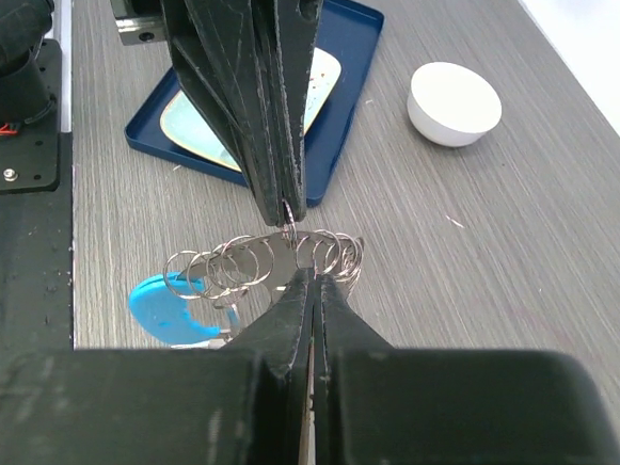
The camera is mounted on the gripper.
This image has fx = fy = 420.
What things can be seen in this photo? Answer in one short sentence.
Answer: There is a white bowl, a dark blue tray with a pale flat item on it, a bright blue object with a metal part and wire loops, and black robot gripper parts on a wood-grain surface.
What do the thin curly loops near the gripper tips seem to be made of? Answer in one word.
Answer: Metal
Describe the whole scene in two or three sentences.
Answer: Black gripper fingers reach over a greyish wood-grain surface, and a metal piece with curly wire loops and a bright blue part is at their tips. A dark blue tray holding a pale, flat item lies behind the fingers, and a round white bowl sits off to the right. Part of some black equipment shows along the left edge.
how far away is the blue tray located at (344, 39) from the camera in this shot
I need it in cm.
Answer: 56.6
